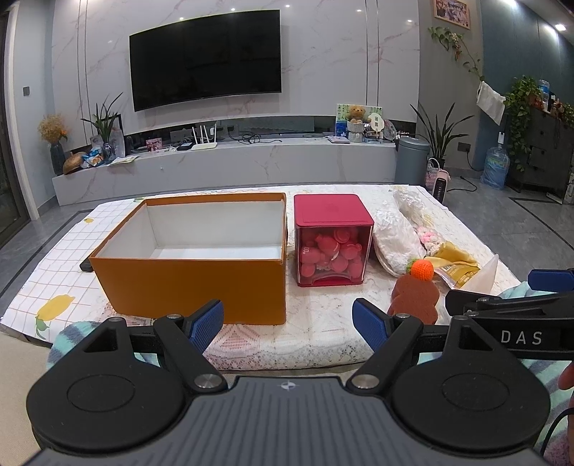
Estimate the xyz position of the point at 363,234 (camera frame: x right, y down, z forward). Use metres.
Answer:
(0.113, -0.008, 0.389)

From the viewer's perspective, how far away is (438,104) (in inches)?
72.39

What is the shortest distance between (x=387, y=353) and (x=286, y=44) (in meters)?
2.115

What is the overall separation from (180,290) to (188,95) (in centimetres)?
185.2

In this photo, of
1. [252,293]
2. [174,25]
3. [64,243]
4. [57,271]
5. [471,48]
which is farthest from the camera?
[471,48]

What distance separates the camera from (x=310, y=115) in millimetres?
1903

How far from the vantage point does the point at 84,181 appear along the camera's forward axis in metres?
1.784

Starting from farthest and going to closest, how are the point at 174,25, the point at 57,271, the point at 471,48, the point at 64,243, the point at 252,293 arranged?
1. the point at 471,48
2. the point at 174,25
3. the point at 64,243
4. the point at 57,271
5. the point at 252,293

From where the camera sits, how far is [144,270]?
31.3cm

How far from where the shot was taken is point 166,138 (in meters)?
1.931

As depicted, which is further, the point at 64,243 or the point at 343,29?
the point at 343,29

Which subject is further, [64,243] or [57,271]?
[64,243]

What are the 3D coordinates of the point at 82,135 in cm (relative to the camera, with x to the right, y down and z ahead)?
(-185.0, -94.5, 176.3)

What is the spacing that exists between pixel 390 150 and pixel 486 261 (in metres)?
1.577

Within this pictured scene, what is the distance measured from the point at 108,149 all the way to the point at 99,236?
1688mm

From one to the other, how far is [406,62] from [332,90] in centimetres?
70.5

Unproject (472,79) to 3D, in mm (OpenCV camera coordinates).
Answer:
(1693, -1477, 1683)

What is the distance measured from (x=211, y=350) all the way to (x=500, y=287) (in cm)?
52.1

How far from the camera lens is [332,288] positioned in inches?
16.58

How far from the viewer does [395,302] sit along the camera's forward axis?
0.345 m

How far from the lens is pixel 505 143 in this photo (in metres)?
1.863

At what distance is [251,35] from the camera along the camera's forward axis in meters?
1.470
